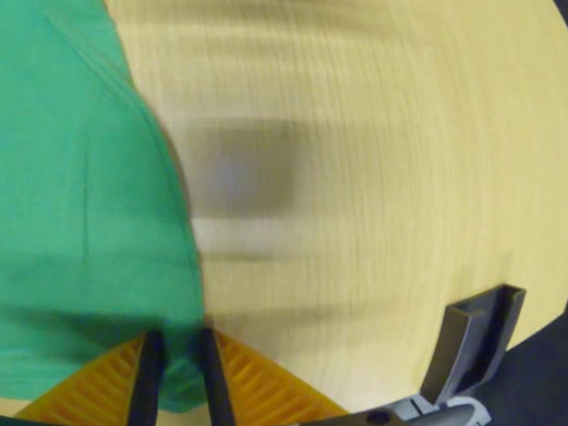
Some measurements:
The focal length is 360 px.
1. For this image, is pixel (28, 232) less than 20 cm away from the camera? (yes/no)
yes
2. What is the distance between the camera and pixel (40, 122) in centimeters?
10.4 cm
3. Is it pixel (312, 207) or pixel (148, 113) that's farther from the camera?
pixel (312, 207)
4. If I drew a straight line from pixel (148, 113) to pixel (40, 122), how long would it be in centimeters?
4.3 cm
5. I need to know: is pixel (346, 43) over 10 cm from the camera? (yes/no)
yes
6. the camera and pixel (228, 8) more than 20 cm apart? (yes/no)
no
